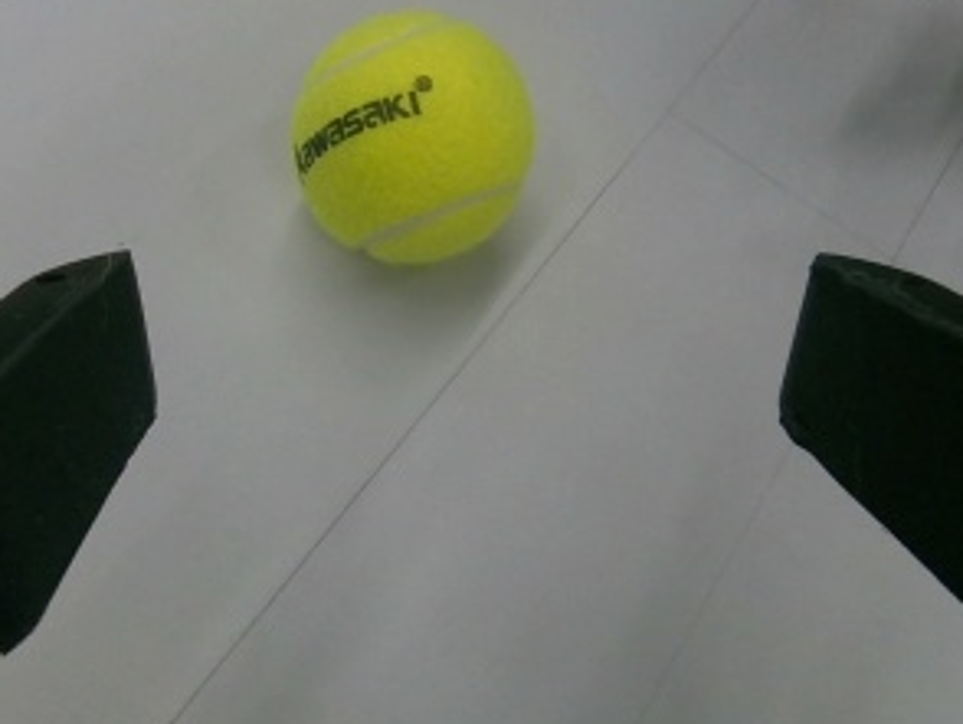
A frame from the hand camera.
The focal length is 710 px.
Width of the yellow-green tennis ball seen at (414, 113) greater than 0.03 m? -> Yes
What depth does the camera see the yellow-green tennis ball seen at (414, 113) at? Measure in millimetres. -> It's 167 mm away.
